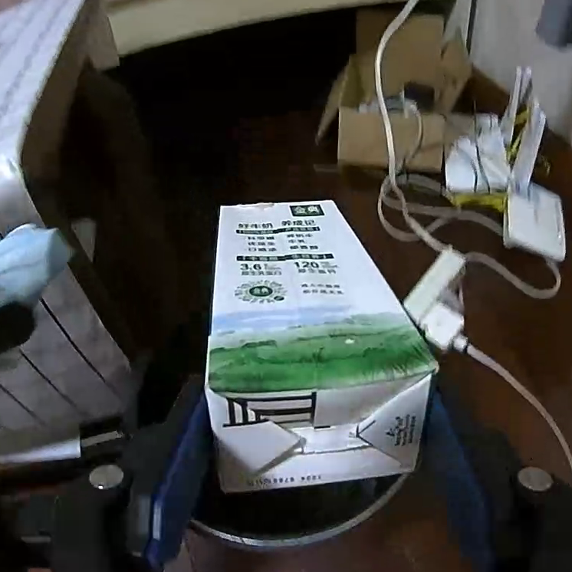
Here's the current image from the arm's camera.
the small carton at pixel 318,366 breadth: 5.2 cm
